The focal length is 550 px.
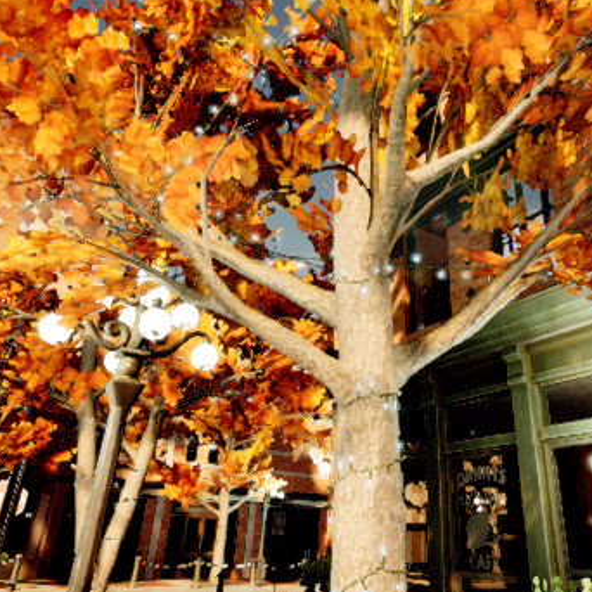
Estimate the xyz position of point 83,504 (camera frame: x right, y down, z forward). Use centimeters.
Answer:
(-254, 250, 740)

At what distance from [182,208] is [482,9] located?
5.05ft

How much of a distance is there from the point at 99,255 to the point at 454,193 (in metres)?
5.63

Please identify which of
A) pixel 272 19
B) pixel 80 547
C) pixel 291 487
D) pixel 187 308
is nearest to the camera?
pixel 272 19

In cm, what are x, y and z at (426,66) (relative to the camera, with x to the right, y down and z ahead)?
(53, -93, 210)

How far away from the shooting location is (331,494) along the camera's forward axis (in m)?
8.70

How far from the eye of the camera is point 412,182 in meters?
2.59

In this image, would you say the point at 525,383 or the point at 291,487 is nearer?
the point at 525,383

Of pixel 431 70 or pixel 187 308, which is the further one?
pixel 187 308

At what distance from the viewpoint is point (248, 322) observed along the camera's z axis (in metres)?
2.68

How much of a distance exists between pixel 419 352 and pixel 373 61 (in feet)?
4.79

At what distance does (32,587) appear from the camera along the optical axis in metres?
18.2

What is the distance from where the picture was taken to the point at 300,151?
95.4 inches

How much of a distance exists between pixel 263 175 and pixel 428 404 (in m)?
4.95

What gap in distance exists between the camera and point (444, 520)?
6643 mm

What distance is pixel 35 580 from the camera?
2072 cm

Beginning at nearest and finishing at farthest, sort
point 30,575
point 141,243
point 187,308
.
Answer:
point 141,243
point 187,308
point 30,575

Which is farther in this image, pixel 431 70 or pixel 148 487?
pixel 148 487

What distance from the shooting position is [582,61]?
2.21m

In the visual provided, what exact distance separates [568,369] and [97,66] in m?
5.08

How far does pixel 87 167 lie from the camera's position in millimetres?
2405

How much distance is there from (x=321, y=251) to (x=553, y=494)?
11154 mm

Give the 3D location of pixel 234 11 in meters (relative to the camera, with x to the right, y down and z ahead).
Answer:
(-0.40, -1.91, 3.58)
